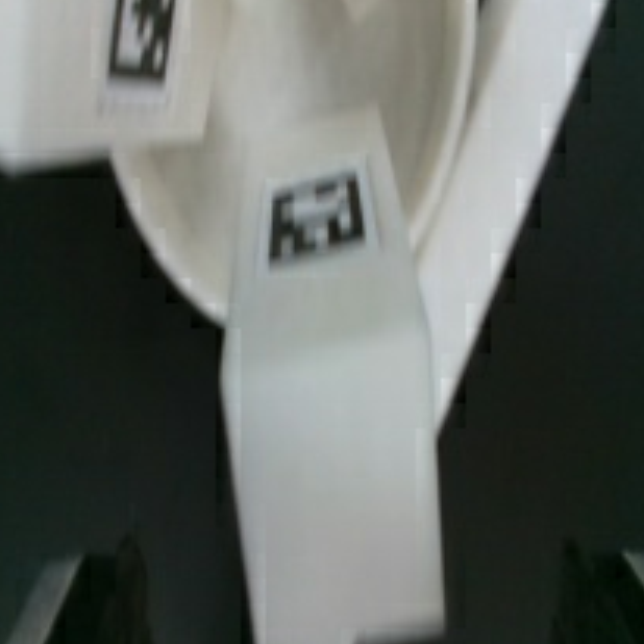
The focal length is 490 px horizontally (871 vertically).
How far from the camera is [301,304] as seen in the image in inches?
3.42

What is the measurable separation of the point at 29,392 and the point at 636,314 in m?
0.213

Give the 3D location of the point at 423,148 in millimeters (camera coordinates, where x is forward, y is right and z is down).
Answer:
(147, 30, -29)

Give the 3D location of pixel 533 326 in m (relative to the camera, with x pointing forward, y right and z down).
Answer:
(0.170, 0.072, 0.001)

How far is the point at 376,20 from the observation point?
0.143 metres

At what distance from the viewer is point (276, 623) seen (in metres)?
0.089

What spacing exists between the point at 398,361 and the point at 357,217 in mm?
27

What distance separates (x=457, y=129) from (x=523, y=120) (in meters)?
0.017

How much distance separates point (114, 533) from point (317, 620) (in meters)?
0.128

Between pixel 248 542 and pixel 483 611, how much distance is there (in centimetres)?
13.6

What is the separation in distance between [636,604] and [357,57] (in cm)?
10.6

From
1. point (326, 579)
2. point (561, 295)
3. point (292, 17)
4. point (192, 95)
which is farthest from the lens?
point (561, 295)

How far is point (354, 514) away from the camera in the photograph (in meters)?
0.084

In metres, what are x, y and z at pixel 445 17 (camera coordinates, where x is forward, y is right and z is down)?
(0.130, 0.032, -0.045)

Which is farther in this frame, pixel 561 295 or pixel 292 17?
pixel 561 295

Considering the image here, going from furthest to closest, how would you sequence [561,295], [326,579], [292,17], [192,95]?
[561,295] > [292,17] > [192,95] > [326,579]

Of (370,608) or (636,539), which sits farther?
(636,539)

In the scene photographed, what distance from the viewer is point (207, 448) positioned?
7.16 inches

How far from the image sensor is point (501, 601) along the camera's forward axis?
19.0 centimetres

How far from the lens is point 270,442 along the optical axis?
0.268 feet

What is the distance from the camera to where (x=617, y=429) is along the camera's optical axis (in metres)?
0.176

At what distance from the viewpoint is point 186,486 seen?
185mm

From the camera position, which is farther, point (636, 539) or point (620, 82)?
point (636, 539)
